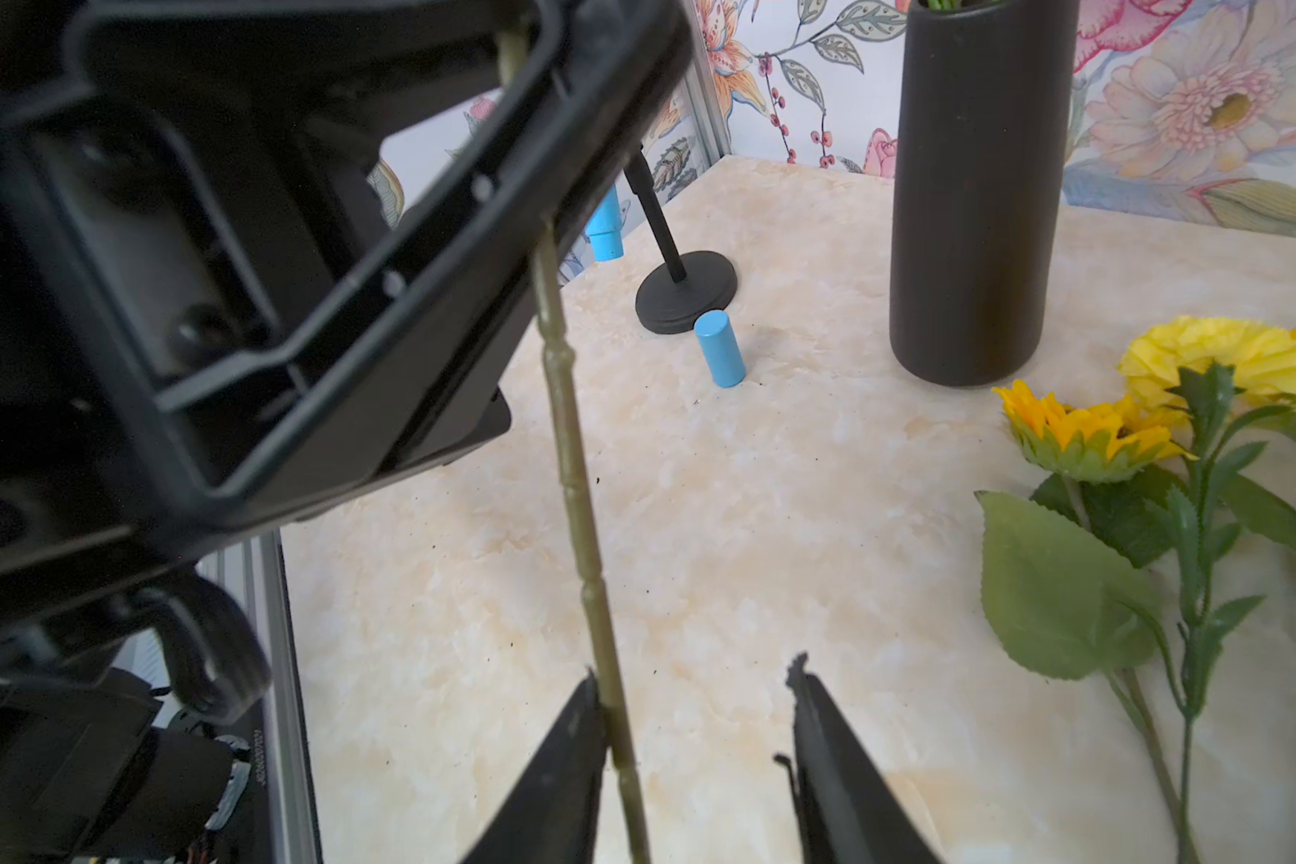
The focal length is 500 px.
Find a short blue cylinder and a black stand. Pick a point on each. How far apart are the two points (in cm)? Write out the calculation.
Short blue cylinder: pixel (711, 326), depth ≈ 39.9 cm
Black stand: pixel (691, 286), depth ≈ 51.7 cm
Offset across the image ≈ 6.3 cm
Depth offset = 51.7 - 39.9 = 11.8 cm
Total distance = √(offset across the image² + depth offset²) = √(6.3² + 11.8²) = 13.4 cm
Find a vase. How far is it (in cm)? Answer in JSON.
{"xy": [989, 57], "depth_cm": 22.1}
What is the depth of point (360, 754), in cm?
33.7
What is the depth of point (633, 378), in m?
0.484
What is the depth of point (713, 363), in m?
0.415
